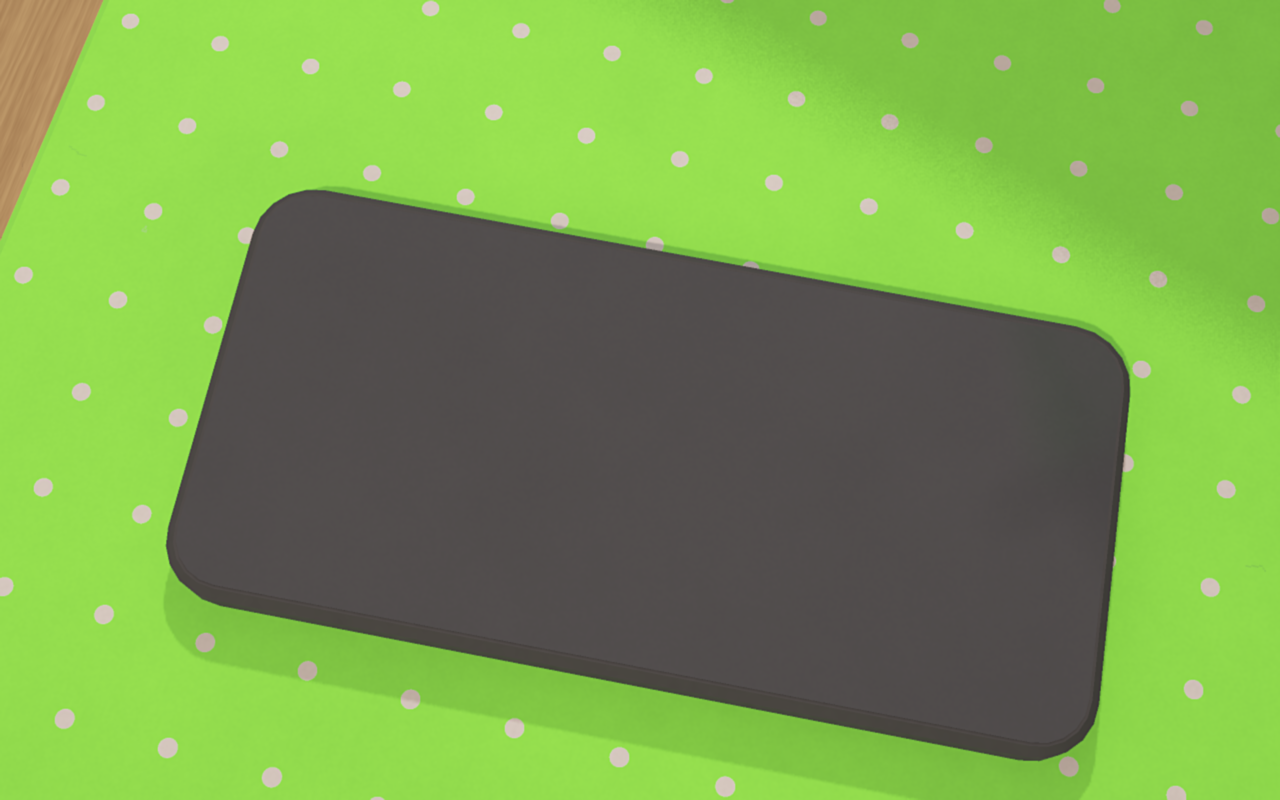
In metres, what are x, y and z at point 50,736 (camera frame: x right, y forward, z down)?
(-0.089, 0.245, 0.051)

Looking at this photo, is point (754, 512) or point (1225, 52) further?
point (1225, 52)

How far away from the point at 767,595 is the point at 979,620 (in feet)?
0.11

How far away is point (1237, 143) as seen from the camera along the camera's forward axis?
0.917 feet

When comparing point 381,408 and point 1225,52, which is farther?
point 1225,52

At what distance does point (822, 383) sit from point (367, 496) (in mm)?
73

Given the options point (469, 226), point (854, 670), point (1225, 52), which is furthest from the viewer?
point (1225, 52)

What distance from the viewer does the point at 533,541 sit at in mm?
248

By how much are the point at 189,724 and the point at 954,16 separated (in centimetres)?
17.5

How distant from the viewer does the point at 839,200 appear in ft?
0.90

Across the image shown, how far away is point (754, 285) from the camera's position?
261mm

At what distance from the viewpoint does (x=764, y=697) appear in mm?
241

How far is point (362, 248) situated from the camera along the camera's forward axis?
26.2 cm

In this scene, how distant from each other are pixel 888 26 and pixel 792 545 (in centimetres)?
9.8

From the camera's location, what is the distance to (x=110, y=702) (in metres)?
0.25

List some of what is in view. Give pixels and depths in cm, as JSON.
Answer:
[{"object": "phone", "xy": [662, 473], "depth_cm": 25.1}]

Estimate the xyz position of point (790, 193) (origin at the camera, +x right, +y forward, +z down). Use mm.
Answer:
(26, 275, -35)

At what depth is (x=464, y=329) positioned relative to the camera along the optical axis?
0.26m
